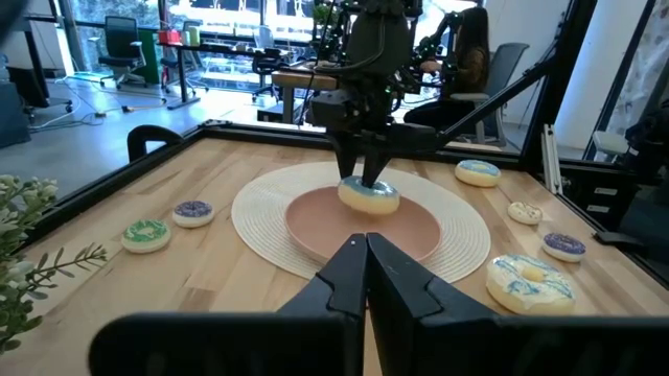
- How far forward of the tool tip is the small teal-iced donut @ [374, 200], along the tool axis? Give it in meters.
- Approx. 0.301 meters
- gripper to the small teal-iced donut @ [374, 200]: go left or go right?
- Right
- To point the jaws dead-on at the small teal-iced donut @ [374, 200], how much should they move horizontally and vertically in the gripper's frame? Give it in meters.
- Right by 0.036 meters, down by 0.100 meters
